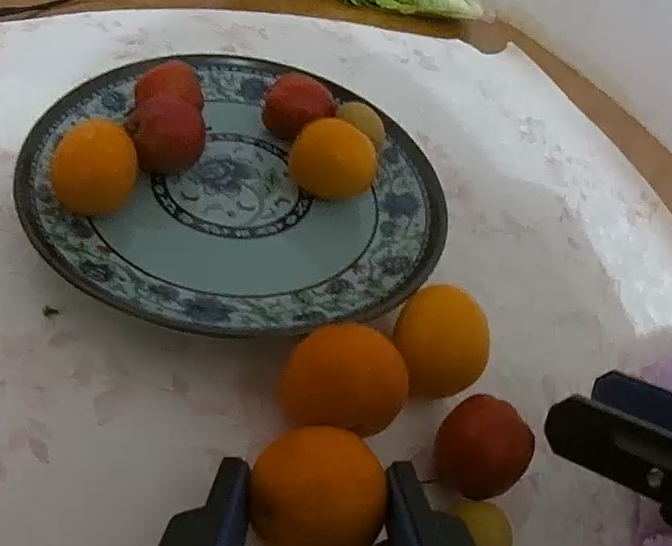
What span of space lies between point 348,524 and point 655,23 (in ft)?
2.249

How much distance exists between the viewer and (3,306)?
135 millimetres

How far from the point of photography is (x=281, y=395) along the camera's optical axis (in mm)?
132

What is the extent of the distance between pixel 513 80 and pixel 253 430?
389mm

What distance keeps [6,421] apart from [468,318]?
14.8cm

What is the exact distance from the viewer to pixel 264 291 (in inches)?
6.48

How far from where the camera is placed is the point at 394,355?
133 mm

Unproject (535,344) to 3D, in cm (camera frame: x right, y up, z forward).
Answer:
(8.8, -2.9, 19.8)

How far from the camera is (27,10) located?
0.933 ft

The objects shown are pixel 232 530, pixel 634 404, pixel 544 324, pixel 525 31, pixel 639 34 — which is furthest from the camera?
pixel 525 31

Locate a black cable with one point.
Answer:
(17, 7)

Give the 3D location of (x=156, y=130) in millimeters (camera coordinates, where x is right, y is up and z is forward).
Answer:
(-65, 55, 167)

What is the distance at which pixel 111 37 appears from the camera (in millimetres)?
275

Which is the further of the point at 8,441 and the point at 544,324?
the point at 544,324

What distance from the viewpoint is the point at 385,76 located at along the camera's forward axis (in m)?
0.319

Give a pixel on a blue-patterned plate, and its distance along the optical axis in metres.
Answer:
(254, 252), 0.175 metres

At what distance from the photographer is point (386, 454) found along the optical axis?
5.70 inches

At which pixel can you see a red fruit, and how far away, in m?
[485,447], 0.125 m

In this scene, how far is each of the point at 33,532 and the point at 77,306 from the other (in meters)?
0.074

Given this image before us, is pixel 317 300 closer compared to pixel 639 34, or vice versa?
pixel 317 300
